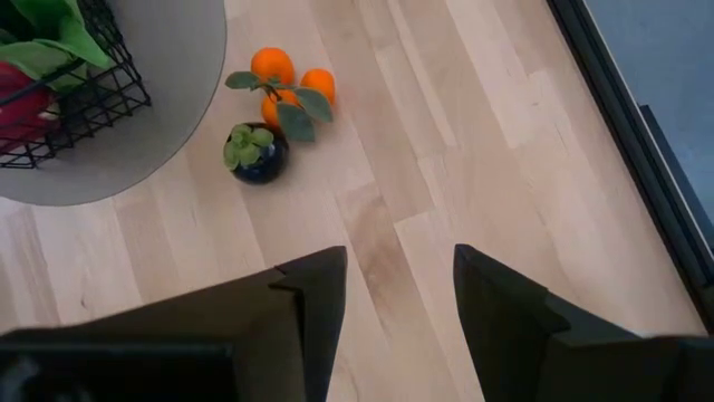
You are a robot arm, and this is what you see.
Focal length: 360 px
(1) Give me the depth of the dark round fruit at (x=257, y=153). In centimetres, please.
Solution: 32.9 centimetres from the camera.
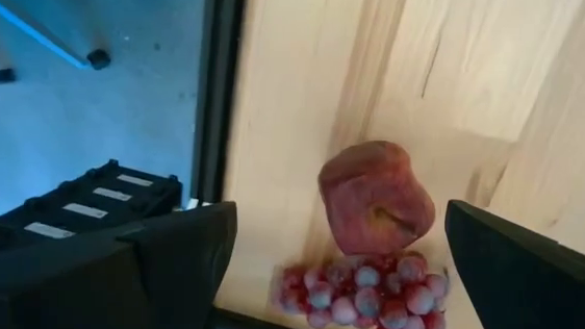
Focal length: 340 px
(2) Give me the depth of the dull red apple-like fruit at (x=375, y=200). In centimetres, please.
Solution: 17.1 centimetres from the camera.
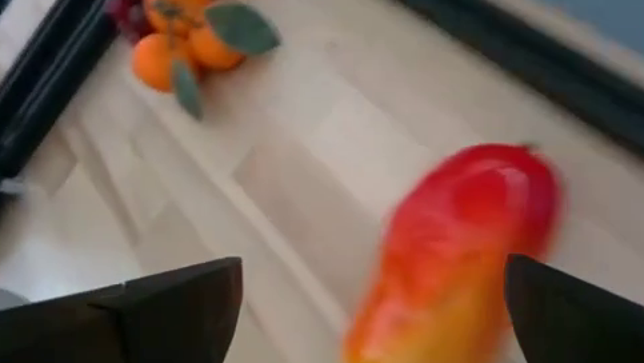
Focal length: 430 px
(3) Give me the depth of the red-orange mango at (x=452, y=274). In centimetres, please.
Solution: 16.0 centimetres from the camera.
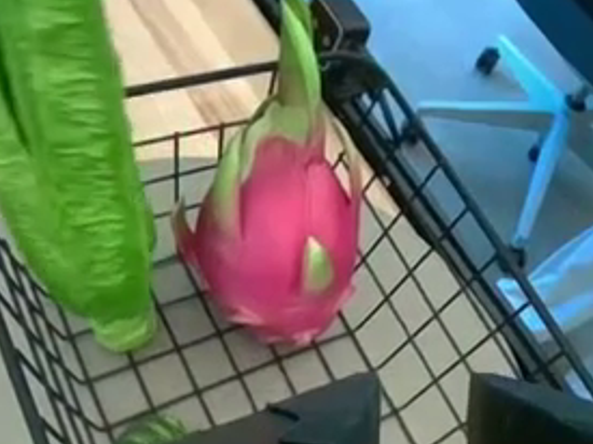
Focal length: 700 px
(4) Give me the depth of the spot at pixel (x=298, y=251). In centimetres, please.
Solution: 35.3 centimetres from the camera.
